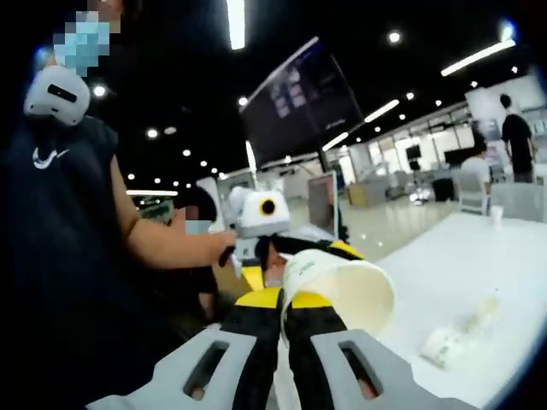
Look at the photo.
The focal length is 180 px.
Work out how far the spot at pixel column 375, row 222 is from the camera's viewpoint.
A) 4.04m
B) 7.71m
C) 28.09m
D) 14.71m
A) 4.04m

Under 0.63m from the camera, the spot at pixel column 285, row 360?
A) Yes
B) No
A) Yes

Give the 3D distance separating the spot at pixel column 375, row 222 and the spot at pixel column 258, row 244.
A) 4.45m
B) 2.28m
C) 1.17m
A) 4.45m

